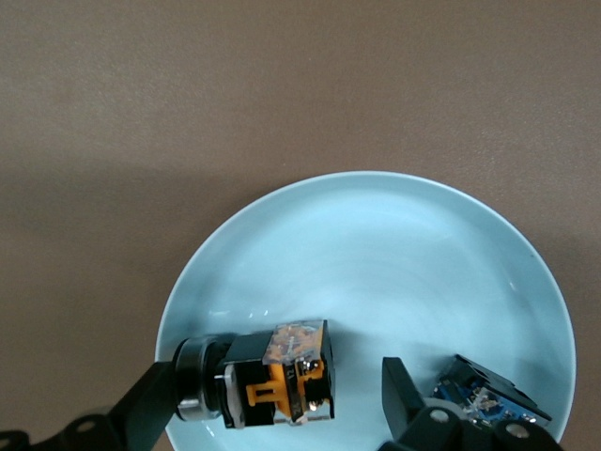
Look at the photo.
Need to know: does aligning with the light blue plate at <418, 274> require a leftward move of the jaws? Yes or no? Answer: no
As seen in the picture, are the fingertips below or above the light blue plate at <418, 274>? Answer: below
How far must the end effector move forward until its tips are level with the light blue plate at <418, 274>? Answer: 11 mm
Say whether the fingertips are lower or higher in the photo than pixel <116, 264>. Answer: lower
